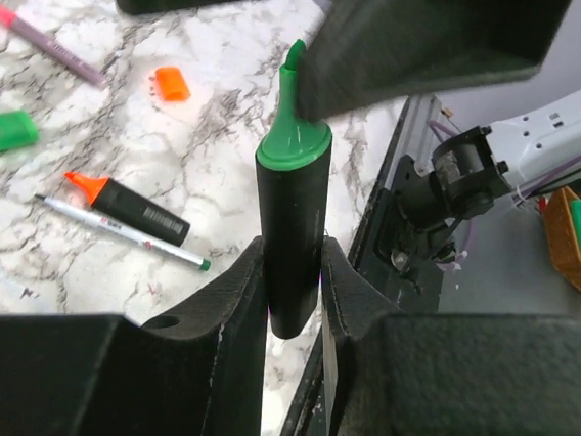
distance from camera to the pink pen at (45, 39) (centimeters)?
The camera is 33 centimeters from the pink pen at (45, 39).
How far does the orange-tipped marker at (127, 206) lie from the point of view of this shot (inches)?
Maybe 12 inches.
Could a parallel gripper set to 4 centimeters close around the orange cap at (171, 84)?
Yep
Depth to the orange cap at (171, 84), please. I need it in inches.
The depth is 15 inches.
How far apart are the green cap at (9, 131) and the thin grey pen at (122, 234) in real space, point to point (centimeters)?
I'd say 11 centimeters.
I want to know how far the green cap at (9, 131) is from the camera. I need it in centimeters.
Looks like 28 centimeters.
